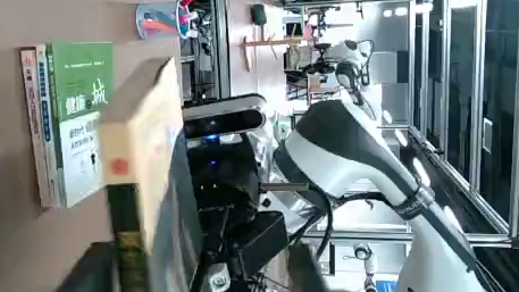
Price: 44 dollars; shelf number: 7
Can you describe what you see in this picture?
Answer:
I see a sideways view of a brown surface with several books and a holder of colourful items, with a white robot arm and black equipment beside it in a room with glass panels.
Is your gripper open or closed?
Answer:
My gripper looks open, with its dark fingers apart.
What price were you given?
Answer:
44 dollars
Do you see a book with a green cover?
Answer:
Yes, there is a book with a green and white cover.
Under 0.54 inches from my fingertips to the book @ (159, 214)? Write 1 for yes and 0 for no.
Answer:
0
